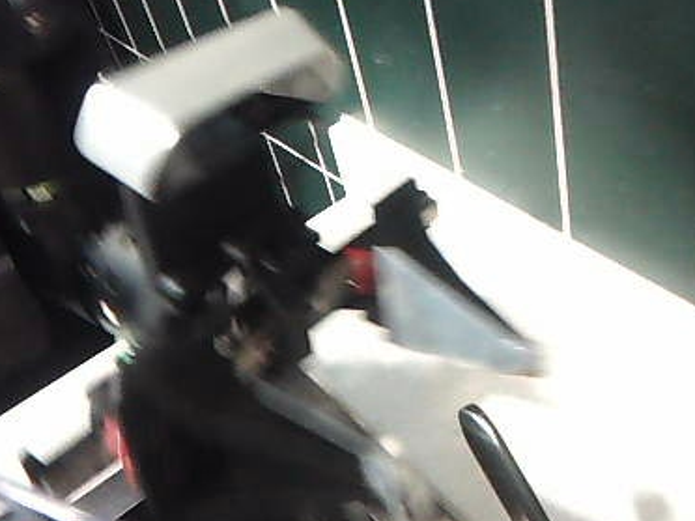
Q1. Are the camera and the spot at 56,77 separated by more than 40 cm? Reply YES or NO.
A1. NO

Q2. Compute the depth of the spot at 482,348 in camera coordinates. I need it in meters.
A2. 0.257 m

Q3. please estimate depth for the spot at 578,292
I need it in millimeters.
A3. 401 mm

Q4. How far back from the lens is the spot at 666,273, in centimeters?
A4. 34.8 cm

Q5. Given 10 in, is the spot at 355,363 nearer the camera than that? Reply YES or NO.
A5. NO

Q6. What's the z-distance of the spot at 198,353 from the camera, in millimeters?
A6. 254 mm

